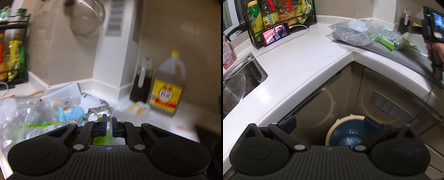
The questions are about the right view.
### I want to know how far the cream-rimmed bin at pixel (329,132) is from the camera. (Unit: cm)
About 47.2 centimetres from the camera.

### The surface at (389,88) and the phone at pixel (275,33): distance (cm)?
That's roughly 57.9 centimetres.

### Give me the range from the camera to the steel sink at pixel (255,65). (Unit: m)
0.335 metres or so.

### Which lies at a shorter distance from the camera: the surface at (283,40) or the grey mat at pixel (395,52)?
The nearer one is the grey mat at pixel (395,52).

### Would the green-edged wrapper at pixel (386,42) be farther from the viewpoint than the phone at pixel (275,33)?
no

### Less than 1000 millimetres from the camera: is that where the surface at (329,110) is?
yes

